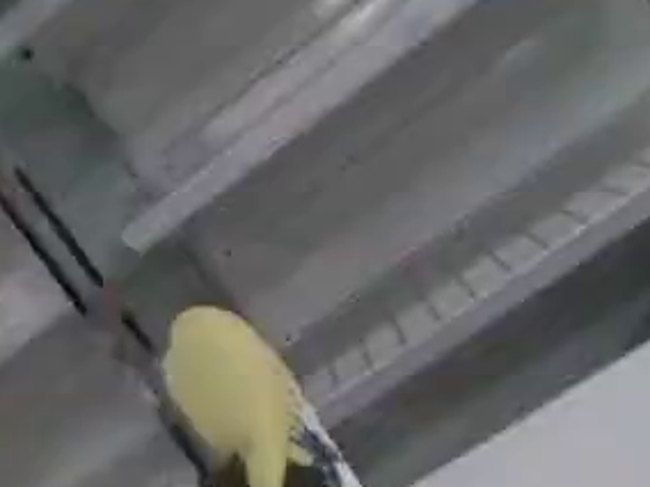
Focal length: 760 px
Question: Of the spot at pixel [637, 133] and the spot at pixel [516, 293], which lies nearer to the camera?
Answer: The spot at pixel [516, 293]

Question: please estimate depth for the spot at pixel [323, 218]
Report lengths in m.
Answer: 1.4 meters

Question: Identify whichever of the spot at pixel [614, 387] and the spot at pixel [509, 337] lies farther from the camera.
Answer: The spot at pixel [509, 337]

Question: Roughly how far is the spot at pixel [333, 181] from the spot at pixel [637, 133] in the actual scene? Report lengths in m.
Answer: 0.5 meters

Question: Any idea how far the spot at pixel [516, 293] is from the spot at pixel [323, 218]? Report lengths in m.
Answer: 0.4 meters

